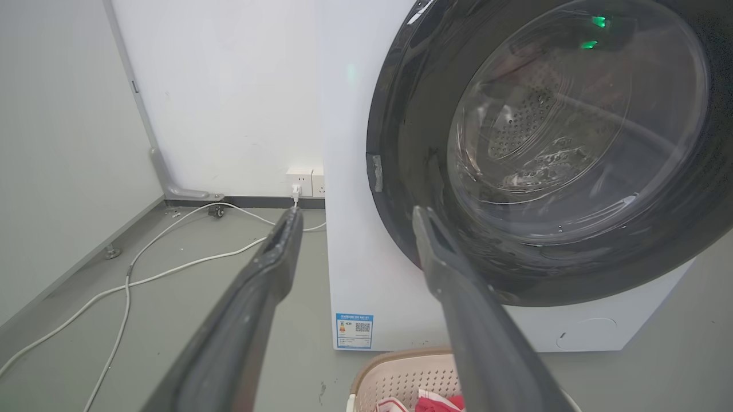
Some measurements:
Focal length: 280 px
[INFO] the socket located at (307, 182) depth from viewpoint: 1.081 m
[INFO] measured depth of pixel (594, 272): 0.390 m
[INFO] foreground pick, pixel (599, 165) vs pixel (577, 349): pixel (599, 165)
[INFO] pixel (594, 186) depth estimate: 0.399 m
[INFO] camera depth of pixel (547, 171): 0.405 m
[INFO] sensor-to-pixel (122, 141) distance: 0.877 m
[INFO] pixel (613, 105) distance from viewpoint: 0.347 m
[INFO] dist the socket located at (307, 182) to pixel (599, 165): 0.884 m
